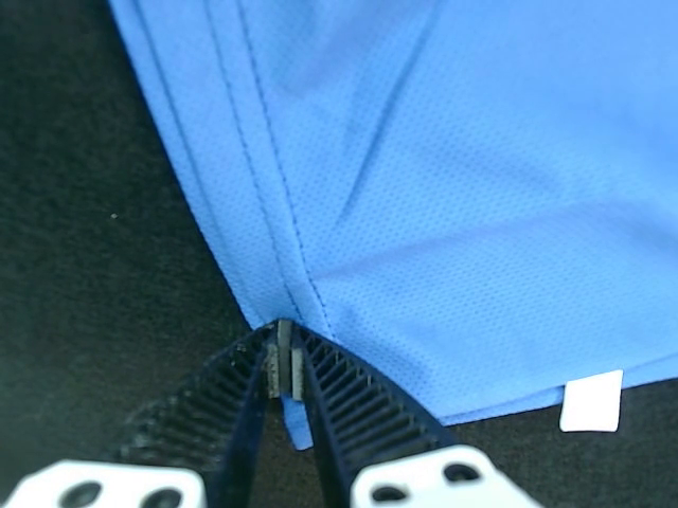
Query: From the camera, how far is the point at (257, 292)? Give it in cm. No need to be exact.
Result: Approximately 14 cm.
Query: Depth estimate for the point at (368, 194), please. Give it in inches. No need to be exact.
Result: Approximately 5 in.
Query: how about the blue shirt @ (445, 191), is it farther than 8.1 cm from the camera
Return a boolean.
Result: True
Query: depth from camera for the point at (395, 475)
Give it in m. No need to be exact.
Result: Approximately 0.08 m.
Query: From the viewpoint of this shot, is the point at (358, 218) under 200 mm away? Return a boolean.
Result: True
